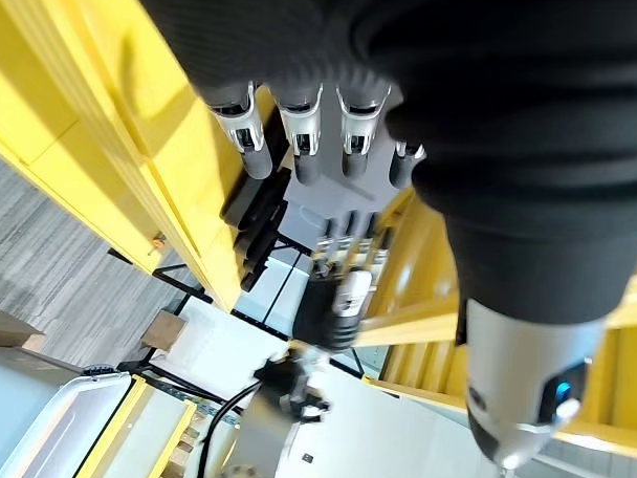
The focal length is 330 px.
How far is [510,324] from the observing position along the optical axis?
0.080 m

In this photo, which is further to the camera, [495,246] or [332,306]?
[332,306]

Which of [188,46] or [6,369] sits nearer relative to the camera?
[188,46]

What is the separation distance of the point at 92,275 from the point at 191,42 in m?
1.481

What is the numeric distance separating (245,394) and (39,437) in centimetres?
65.6

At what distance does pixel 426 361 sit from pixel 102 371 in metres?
0.867

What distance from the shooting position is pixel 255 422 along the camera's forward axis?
29.5 centimetres

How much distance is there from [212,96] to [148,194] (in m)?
0.269

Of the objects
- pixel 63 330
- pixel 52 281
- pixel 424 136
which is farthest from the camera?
pixel 63 330

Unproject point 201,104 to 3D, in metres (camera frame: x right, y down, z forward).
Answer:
(-0.115, -0.132, 0.334)

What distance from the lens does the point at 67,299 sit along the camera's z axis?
4.000 feet

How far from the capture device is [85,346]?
1520mm

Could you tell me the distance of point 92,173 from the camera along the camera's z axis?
757 mm

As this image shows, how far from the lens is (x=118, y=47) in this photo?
0.205m

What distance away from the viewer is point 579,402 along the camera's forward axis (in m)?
0.093

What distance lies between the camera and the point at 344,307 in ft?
1.063

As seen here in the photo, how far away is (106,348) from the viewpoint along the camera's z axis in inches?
67.38

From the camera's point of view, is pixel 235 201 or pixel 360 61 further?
pixel 235 201

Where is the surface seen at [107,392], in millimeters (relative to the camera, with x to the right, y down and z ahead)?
(-600, 438, 923)

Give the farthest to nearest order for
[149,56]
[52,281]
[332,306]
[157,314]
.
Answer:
[157,314] > [52,281] > [332,306] > [149,56]

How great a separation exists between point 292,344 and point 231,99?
265mm

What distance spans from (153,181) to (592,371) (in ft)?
2.200

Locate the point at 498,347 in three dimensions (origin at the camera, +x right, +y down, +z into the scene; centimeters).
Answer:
(4.8, 2.9, 8.6)
